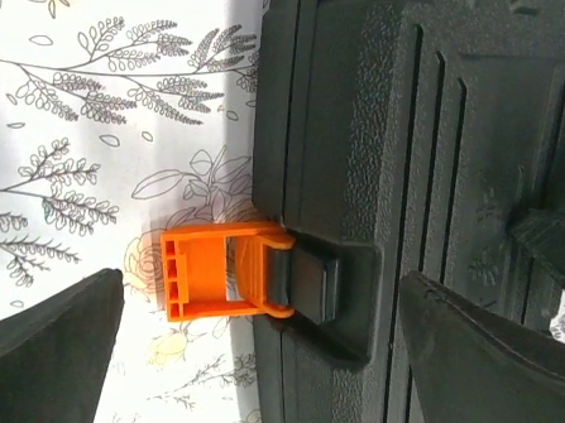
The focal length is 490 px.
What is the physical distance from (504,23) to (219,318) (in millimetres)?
155

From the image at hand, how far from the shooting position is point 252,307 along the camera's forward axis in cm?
19.3

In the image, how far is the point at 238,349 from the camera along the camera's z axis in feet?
0.720

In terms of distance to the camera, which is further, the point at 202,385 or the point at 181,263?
the point at 202,385

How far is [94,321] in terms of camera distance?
12.3 cm

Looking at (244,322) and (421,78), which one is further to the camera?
(244,322)

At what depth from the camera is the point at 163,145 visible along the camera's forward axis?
0.584 feet

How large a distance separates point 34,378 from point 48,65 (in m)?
0.101

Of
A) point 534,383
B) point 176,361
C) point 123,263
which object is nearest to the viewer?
point 534,383

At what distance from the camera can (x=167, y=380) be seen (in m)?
0.203

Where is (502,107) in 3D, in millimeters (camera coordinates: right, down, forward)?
(77, -36, 174)

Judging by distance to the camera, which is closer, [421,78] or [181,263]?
[421,78]

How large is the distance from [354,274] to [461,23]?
0.282 ft

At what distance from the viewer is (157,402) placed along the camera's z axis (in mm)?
203

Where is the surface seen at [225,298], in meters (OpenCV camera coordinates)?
(-0.023, 0.035, 0.198)

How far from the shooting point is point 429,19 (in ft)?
0.473

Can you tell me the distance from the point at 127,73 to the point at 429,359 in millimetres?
129

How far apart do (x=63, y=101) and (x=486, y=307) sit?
0.582ft

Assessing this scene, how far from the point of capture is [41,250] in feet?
0.535

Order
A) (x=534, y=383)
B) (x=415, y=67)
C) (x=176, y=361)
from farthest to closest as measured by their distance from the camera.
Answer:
1. (x=176, y=361)
2. (x=415, y=67)
3. (x=534, y=383)

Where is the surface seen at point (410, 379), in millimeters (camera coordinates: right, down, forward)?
(48, 63, 184)

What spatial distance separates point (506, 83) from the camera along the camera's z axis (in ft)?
0.565

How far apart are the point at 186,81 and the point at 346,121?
0.212 ft
